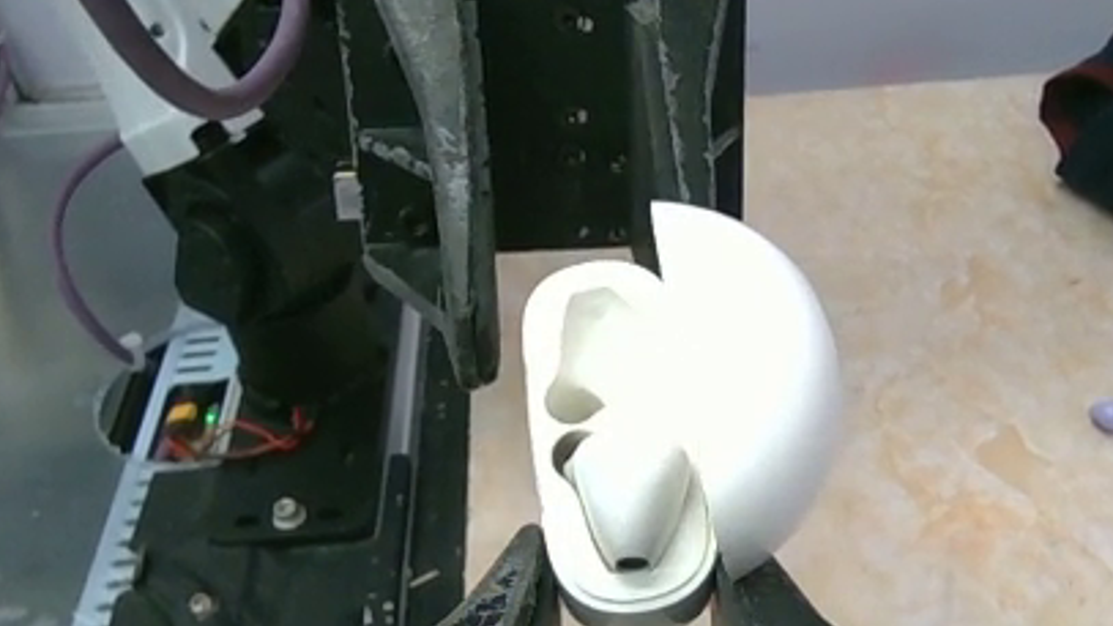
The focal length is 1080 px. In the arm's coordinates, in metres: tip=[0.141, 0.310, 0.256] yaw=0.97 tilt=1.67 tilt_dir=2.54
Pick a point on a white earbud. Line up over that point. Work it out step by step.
White earbud: at (627, 477)
Going straight down, the gripper lands at: (651, 550)
Offset right in the image: about -0.003 m
Offset up in the image: about -0.010 m, ignoring height (the point only appears above the landing spot because of the viewpoint)
Image right, in the arm's axes = (cos(yaw), sin(yaw)) = (cos(0.97), sin(0.97)) = (0.565, 0.825)
Image up, in the arm's axes = (-sin(yaw), cos(yaw)) = (-0.825, 0.565)
Move = offset right * image right + offset up * image up = -0.003 * (0.565, 0.825) + (-0.010) * (-0.825, 0.565) = (0.007, -0.008) m
Target = tip + move = (0.141, 0.310) + (0.007, -0.008) = (0.148, 0.302) m
Distance to move = sqrt(0.007^2 + (-0.008)^2) = 0.011 m
Lined up before moving (within 0.02 m)? 0.011 < 0.02, so yes
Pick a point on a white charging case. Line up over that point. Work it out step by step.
White charging case: at (712, 354)
Going straight down, the gripper lands at: (651, 550)
Offset right in the image: about 0.007 m
Offset up in the image: about 0.004 m
Image right, in the arm's axes = (cos(yaw), sin(yaw)) = (cos(0.97), sin(0.97)) = (0.565, 0.825)
Image up, in the arm's axes = (-sin(yaw), cos(yaw)) = (-0.825, 0.565)
Move = offset right * image right + offset up * image up = 0.007 * (0.565, 0.825) + 0.004 * (-0.825, 0.565) = (0.001, 0.008) m
Target = tip + move = (0.141, 0.310) + (0.001, 0.008) = (0.142, 0.318) m
Distance to move = sqrt(0.001^2 + 0.008^2) = 0.008 m
Lined up before moving (within 0.02 m)? 0.008 < 0.02, so yes
